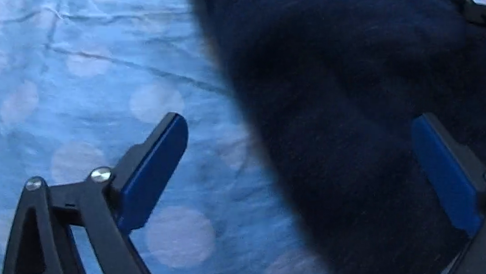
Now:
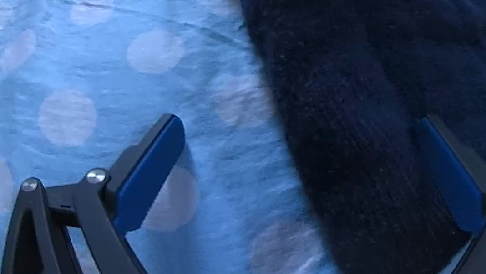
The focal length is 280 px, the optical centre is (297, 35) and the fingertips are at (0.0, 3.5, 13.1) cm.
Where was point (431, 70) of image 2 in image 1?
[403, 105]
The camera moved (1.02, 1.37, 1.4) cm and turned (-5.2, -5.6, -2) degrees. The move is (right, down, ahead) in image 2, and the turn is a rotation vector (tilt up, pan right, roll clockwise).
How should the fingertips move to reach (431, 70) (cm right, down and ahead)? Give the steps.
Match in image 1: (403, 105)
Lens distortion: too large to triangulate
Depth ≈ 12.3 cm
Right of the camera ≈ 6.4 cm
Down from the camera ≈ 1.7 cm
Offset = (right, down, depth) - fingertips = (6.4, 1.7, 12.3) - (0.0, 3.5, 13.1) = (6.4, -1.8, -0.8) cm
Would the fingertips close on that exact spot? no
